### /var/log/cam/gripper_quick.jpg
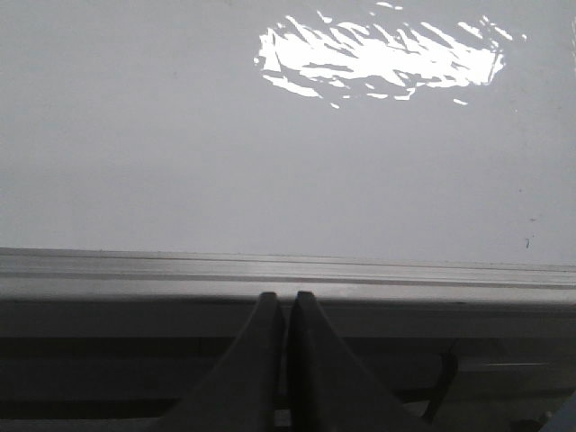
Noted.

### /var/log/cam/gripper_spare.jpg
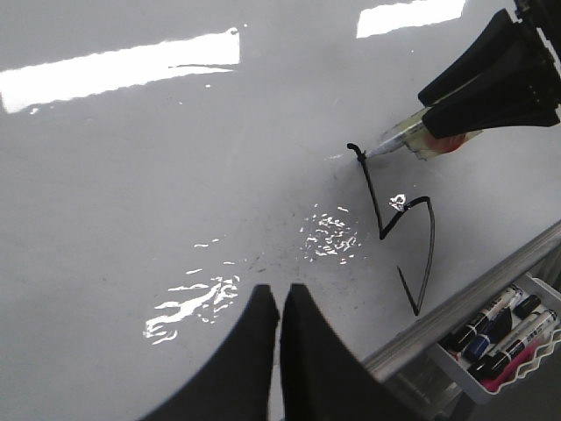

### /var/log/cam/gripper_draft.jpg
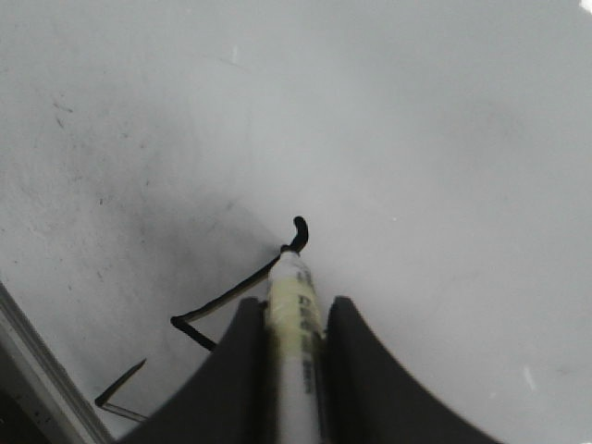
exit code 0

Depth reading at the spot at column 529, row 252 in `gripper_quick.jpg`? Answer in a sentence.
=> The spot at column 529, row 252 in `gripper_quick.jpg` lies at roughly 21.5 cm from the camera.
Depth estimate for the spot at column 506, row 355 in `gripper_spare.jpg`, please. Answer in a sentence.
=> The spot at column 506, row 355 in `gripper_spare.jpg` sits 48.8 cm from the camera.
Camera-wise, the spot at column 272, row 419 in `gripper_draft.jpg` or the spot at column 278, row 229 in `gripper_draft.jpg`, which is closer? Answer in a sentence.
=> Checking the spot at column 272, row 419 in `gripper_draft.jpg` against the spot at column 278, row 229 in `gripper_draft.jpg`, the one with less depth is the spot at column 272, row 419 in `gripper_draft.jpg`.
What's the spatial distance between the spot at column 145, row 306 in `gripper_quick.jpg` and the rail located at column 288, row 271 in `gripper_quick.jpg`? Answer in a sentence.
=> The 3D distance between the spot at column 145, row 306 in `gripper_quick.jpg` and the rail located at column 288, row 271 in `gripper_quick.jpg` comes to 5.7 cm.
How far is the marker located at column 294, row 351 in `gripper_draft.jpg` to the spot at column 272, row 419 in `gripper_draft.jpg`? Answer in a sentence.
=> The 3D distance between the marker located at column 294, row 351 in `gripper_draft.jpg` and the spot at column 272, row 419 in `gripper_draft.jpg` comes to 1.8 cm.
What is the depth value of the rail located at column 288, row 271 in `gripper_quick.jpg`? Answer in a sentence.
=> Relative to the camera, the rail located at column 288, row 271 in `gripper_quick.jpg` sits at a depth of 18.3 cm.
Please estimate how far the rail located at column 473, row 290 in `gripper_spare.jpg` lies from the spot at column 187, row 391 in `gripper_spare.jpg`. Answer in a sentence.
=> The direct distance between the rail located at column 473, row 290 in `gripper_spare.jpg` and the spot at column 187, row 391 in `gripper_spare.jpg` works out to 33.8 cm.
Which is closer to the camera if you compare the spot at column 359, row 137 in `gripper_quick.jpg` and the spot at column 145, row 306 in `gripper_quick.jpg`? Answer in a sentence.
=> Comparing how far the spot at column 359, row 137 in `gripper_quick.jpg` and the spot at column 145, row 306 in `gripper_quick.jpg` are from the camera, the nearer is the spot at column 145, row 306 in `gripper_quick.jpg`.
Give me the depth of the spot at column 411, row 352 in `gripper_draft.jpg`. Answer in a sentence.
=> The depth of the spot at column 411, row 352 in `gripper_draft.jpg` is 17.0 cm.
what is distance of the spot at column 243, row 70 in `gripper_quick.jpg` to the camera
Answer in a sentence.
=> The distance from the camera to the spot at column 243, row 70 in `gripper_quick.jpg` is 20.3 cm.
